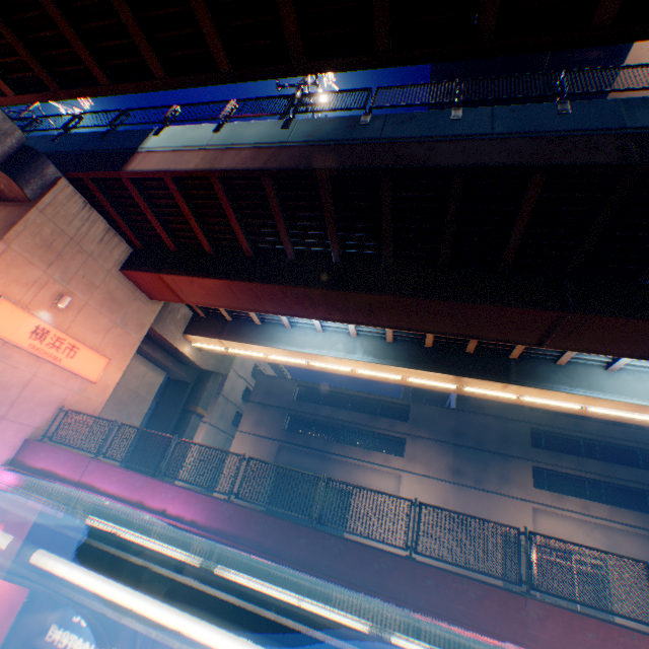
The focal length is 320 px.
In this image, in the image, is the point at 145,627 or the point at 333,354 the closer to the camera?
the point at 145,627

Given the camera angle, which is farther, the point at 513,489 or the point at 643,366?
the point at 513,489

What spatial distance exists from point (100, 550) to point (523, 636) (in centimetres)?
833

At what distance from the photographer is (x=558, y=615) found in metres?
6.53

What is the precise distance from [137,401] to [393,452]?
20904mm

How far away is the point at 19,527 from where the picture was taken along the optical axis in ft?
8.23

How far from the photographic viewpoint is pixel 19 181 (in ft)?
33.7

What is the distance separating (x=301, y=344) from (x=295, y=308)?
4.12 m

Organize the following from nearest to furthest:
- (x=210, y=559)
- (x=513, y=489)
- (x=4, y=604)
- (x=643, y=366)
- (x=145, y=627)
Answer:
(x=145, y=627)
(x=210, y=559)
(x=4, y=604)
(x=643, y=366)
(x=513, y=489)

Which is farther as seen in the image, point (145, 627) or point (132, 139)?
point (132, 139)

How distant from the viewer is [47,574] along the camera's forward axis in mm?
2262

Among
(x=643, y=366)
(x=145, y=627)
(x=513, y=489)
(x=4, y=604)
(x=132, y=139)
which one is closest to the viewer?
(x=145, y=627)

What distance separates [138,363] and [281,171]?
14936 millimetres

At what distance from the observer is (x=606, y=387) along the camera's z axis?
42.0ft

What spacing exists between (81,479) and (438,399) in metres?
53.2

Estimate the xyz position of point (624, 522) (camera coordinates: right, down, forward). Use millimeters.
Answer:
(20994, 13889, 22734)

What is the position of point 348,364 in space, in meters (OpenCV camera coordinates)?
(1.18, 1.98, 16.05)

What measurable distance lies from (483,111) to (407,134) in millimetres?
2106

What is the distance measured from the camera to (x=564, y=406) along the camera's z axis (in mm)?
14023

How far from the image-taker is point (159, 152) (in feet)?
36.0

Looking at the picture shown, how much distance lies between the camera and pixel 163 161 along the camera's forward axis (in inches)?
417

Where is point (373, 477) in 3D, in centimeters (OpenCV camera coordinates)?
(415, 1287, 2738)

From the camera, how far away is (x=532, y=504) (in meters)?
24.2
